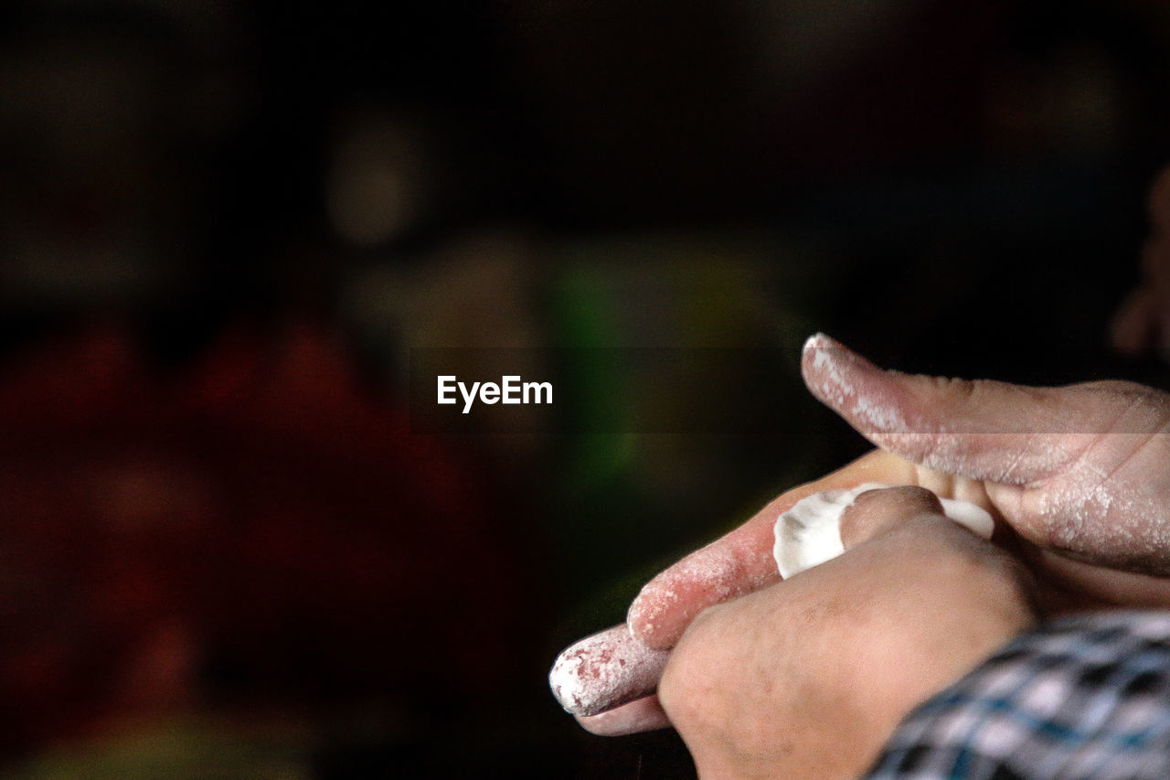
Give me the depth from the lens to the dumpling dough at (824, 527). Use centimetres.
36.2 cm
